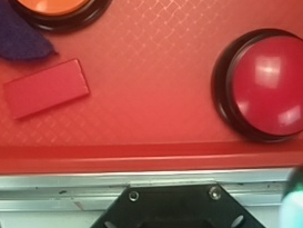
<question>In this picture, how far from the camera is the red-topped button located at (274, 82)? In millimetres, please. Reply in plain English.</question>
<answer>The distance between the lens and the red-topped button located at (274, 82) is 256 millimeters.</answer>
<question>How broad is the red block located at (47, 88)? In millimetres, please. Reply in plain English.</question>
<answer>The red block located at (47, 88) is approximately 30 millimeters in width.</answer>
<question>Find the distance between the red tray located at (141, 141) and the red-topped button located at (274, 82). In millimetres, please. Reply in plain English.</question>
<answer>From the red tray located at (141, 141) to the red-topped button located at (274, 82) it is 110 millimeters.</answer>
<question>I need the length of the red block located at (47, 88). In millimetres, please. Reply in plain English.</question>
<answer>The span of the red block located at (47, 88) along its longest direction is 62 millimeters.</answer>
